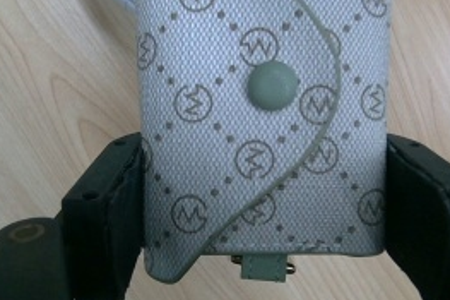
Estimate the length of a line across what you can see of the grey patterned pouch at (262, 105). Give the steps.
Actual size ≈ 5.3 cm
Endpoints: (142, 105), (384, 105)
Size in pixels = 384 − 142 = 242 px
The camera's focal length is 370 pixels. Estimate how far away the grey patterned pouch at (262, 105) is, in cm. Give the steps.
Distance from the camera = focal length × actual size ÷ size in pixels = 370 × 5.3 ÷ 242 = 8.1 cm
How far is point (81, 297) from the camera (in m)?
0.07
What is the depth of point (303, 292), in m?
0.26
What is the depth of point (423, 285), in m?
0.07
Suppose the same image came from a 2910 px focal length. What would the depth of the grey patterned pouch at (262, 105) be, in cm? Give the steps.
Distance from the camera = focal length × actual size ÷ size in pixels = 2910 × 5.3 ÷ 242 = 63.7 cm
